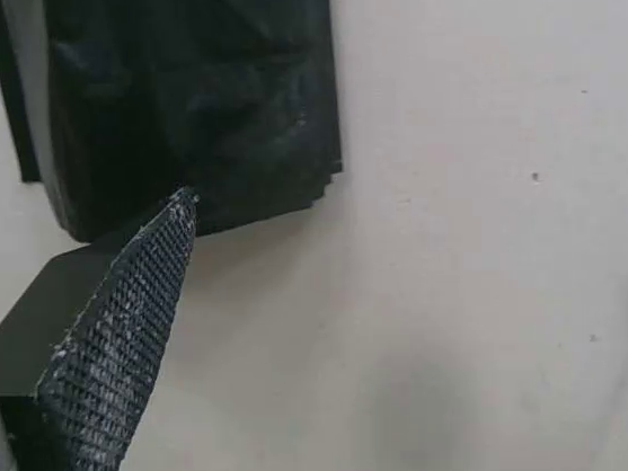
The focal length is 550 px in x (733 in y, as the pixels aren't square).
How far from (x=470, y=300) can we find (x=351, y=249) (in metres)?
0.12

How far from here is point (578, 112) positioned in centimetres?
45.4

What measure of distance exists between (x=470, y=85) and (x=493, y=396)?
10.02 inches

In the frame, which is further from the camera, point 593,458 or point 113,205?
point 593,458

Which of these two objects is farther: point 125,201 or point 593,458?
point 593,458

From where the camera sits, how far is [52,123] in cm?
39.9

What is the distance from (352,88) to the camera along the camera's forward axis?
1.550 feet

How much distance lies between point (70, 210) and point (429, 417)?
379mm

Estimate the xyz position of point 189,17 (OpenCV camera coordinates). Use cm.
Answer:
(-8.6, -11.6, 38.9)

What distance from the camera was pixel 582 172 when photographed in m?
0.47

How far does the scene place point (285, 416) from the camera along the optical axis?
607mm

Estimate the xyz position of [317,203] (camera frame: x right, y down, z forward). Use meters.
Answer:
(0.005, -0.023, 0.513)

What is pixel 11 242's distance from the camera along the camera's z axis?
0.56 meters

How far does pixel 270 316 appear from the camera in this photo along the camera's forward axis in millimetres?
564

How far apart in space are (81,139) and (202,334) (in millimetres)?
227

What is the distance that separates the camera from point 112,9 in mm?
378

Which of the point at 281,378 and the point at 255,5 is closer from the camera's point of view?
the point at 255,5

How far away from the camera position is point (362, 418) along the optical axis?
595 mm

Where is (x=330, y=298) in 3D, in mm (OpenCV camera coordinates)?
(19, 46, 547)

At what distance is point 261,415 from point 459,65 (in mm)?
350

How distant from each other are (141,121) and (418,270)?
0.27m
